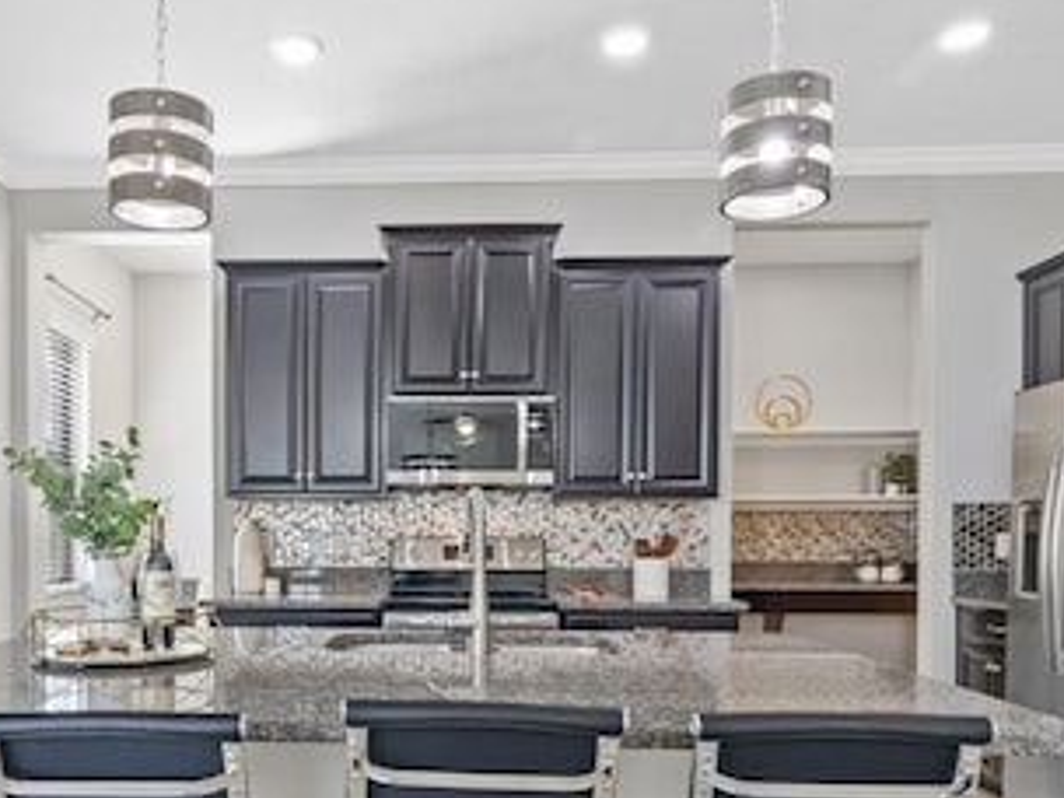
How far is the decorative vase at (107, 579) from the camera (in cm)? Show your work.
Edges: (110, 549), (110, 618)
Actual size: about 16.2 cm
Size in the image = 618 - 549 = 69 px
Focal length: about 1020 px
Distance = focal length * actual size / size in the image = 1020 * 16.2 / 69 = 239.5 cm
